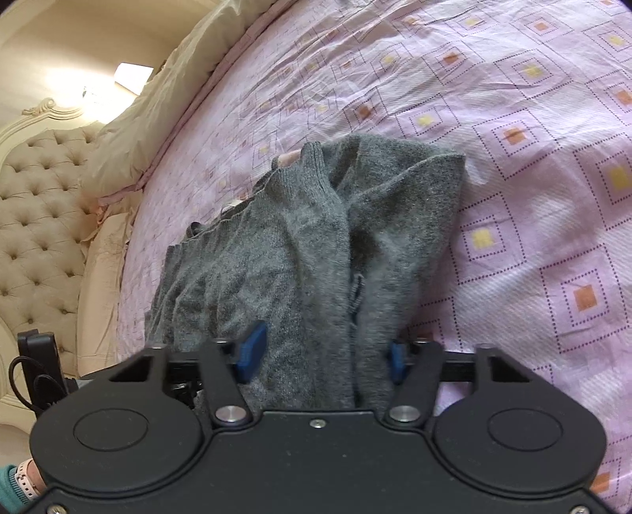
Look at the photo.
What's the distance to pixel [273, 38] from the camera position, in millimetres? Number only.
433
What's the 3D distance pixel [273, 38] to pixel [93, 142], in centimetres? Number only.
135.9
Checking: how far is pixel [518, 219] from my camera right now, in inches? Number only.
4.5
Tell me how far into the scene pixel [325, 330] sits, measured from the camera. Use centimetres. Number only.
12.7
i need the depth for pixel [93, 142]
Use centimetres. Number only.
114.8
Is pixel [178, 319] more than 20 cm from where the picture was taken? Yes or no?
yes
